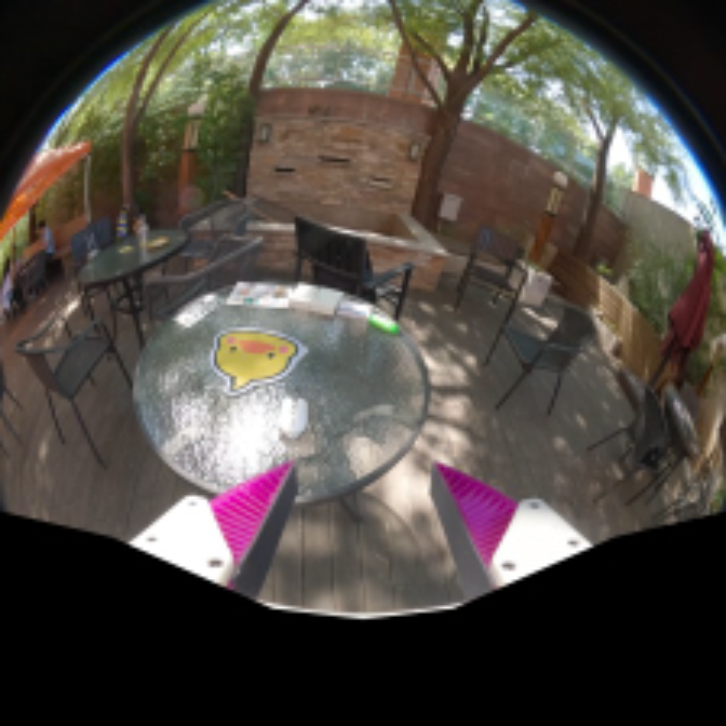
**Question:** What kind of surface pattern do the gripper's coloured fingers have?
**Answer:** Parallel ridges or stripes

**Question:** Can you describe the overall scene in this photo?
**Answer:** This is an outdoor patio with wooden decking, glass-topped tables and dark chairs, seen through a wide fisheye lens. A stone and brick wall stands at the back among leafy trees, and sunlight casts dappled shadows on the deck. Two gripper fingers reach in from the bottom, near a round table holding a yellow cartoon-faced item and some papers.

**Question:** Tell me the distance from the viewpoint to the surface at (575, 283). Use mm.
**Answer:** Approximately 4098 millimetres.

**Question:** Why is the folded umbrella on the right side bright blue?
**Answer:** The folded umbrella on the right is not blue; it is dark red.

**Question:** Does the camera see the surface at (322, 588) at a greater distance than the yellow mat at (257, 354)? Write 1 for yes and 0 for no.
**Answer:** 1

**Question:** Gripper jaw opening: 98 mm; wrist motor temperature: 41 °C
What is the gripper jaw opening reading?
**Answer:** 98 mm

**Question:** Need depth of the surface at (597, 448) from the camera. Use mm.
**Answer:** About 1610 millimetres from the camera.

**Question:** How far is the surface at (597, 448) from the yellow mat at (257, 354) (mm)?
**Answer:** My estimate is 2484 millimetres.

